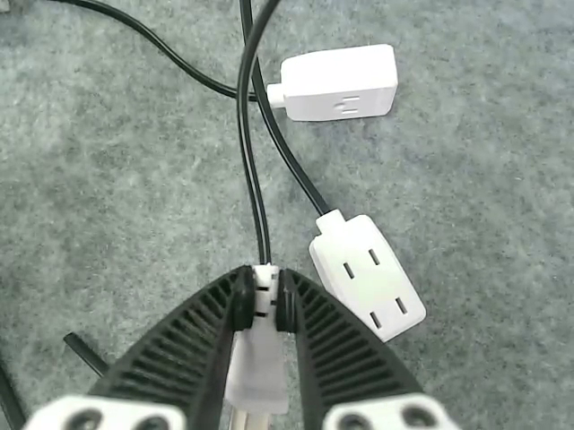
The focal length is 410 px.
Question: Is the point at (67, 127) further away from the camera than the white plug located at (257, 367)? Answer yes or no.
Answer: yes

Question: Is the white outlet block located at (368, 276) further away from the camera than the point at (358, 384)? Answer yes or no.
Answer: yes

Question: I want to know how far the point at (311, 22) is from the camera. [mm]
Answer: About 213 millimetres.

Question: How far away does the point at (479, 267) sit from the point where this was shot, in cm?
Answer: Estimated at 19 centimetres.

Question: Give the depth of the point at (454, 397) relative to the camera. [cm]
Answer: About 17 centimetres.

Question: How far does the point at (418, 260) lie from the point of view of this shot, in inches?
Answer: I'd say 7 inches.

